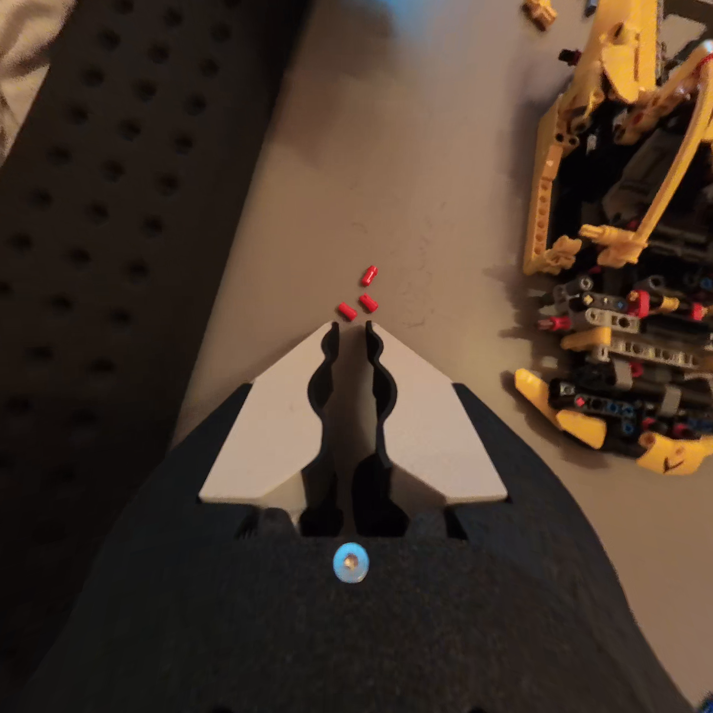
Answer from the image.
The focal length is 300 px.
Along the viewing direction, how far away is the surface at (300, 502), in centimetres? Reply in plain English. About 7.1 centimetres from the camera.
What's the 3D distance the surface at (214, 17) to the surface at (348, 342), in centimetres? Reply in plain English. I'd say 17.5 centimetres.
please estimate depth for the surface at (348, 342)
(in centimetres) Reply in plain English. Estimated at 15.4 centimetres.
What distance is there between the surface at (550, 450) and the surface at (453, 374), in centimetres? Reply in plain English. roughly 6.4 centimetres
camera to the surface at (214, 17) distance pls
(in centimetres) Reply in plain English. Around 14.9 centimetres.
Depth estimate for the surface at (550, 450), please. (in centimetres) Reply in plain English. I'd estimate 15.7 centimetres.
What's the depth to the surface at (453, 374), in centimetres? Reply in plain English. The surface at (453, 374) sits about 15.8 centimetres away.
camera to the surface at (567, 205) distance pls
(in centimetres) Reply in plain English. About 17.2 centimetres from the camera.
